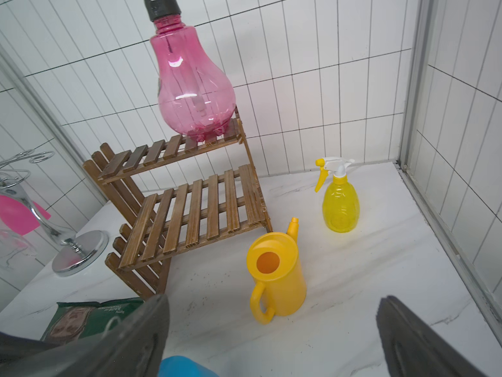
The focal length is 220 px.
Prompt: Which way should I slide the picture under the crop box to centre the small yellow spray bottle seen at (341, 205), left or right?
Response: left

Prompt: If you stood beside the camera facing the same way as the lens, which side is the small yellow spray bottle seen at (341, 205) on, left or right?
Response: right

